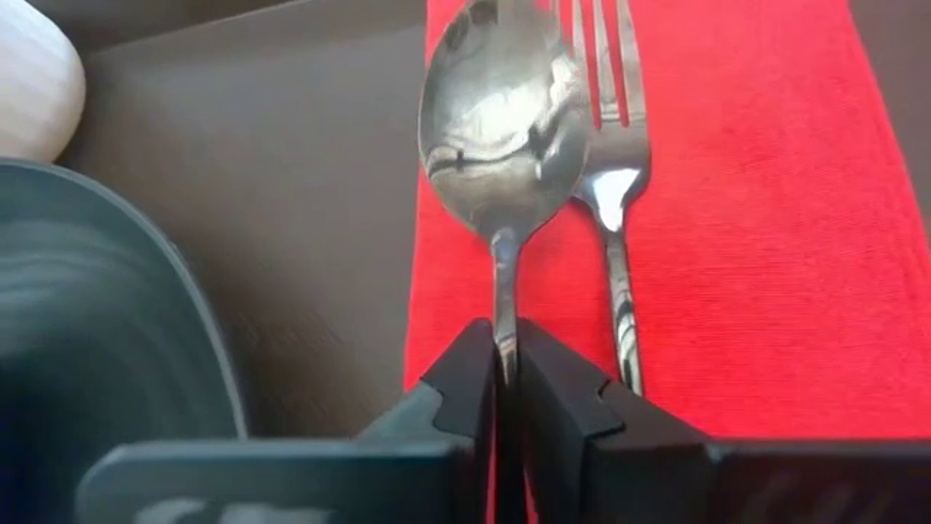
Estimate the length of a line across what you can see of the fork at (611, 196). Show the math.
True size ≈ 1.5 cm
Opposite edges: (575, 197), (636, 196)
Size in pixels = sqrt((636 - 575)^2 + (197 - 196)^2) = 61 px
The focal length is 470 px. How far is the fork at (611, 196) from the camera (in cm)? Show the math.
Distance = focal length * true size / size in pixels = 470 * 1.5 / 61 = 11.6 cm
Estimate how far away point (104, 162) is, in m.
0.179
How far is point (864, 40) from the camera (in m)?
0.117
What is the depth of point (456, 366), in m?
0.076
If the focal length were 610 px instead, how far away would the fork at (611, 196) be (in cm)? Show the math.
Distance = focal length * true size / size in pixels = 610 * 1.5 / 61 = 15.0 cm
